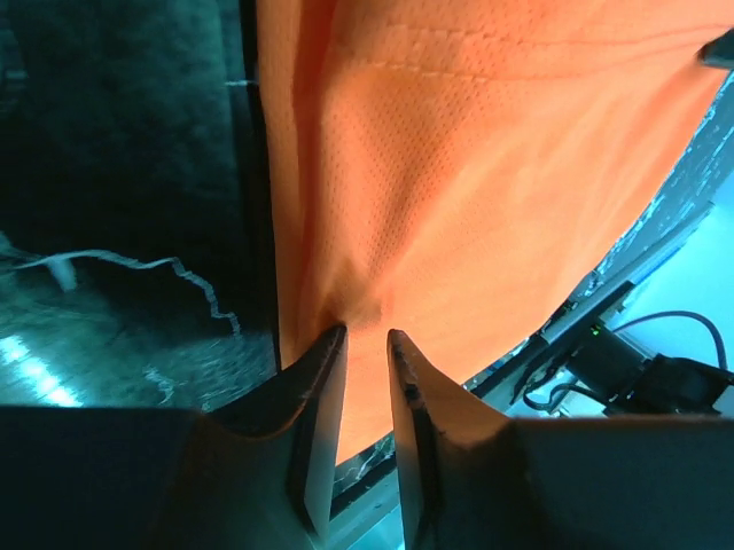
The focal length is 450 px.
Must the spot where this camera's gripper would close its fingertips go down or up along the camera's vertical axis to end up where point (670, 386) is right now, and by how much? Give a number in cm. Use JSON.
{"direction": "down", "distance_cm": 8.2}

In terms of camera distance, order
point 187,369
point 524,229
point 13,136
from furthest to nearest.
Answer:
point 524,229
point 187,369
point 13,136

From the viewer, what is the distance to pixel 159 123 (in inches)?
2.96

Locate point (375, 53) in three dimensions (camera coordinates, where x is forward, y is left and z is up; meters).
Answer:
(0.086, -0.001, 0.044)

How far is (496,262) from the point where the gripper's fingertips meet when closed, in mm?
69

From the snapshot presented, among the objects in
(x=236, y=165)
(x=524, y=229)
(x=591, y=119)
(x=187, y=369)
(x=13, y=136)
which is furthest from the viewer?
(x=524, y=229)

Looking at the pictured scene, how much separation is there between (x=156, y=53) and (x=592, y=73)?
0.423 feet

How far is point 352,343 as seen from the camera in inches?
5.82

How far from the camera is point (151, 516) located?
29 mm

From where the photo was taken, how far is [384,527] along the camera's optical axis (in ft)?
1.541

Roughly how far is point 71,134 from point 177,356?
2.45 inches

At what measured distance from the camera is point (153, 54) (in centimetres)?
6.8

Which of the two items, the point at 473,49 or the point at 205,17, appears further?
the point at 473,49

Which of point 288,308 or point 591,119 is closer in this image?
point 288,308

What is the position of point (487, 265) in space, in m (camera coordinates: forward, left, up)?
(0.181, -0.048, 0.006)

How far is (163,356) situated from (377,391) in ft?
0.292

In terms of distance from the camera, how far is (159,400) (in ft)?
0.392

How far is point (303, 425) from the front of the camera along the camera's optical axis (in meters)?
0.069

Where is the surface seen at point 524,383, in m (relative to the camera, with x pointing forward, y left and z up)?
(0.444, -0.155, -0.104)

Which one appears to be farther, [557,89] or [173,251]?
[557,89]

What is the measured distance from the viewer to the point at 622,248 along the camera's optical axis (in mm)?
388

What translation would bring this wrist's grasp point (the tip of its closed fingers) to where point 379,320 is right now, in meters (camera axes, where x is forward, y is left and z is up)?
(0.002, -0.005, 0.005)

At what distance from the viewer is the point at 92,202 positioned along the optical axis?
7.6 cm

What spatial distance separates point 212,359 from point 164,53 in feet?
0.263

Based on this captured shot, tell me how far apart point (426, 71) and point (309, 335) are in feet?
0.248

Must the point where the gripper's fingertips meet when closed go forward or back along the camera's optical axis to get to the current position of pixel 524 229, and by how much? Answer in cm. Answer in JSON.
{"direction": "forward", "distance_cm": 3.3}
